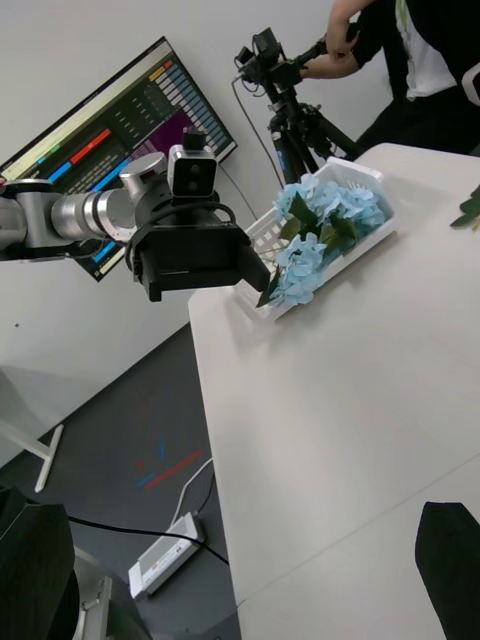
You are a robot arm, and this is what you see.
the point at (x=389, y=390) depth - 0.54 m
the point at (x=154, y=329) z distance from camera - 2.85 m
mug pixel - mug not visible
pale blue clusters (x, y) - (x=301, y=257)
